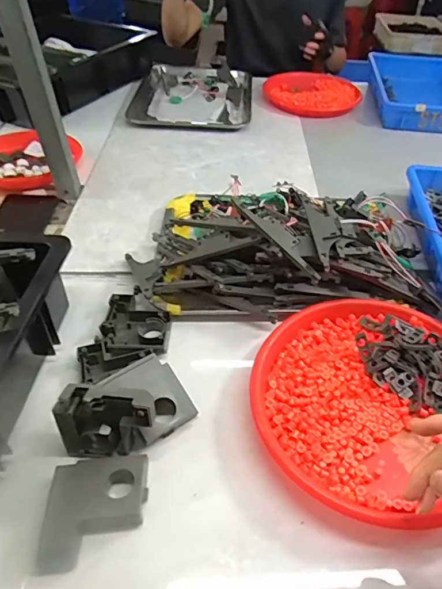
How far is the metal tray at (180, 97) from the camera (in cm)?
102.0
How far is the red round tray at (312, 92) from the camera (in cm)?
106.6
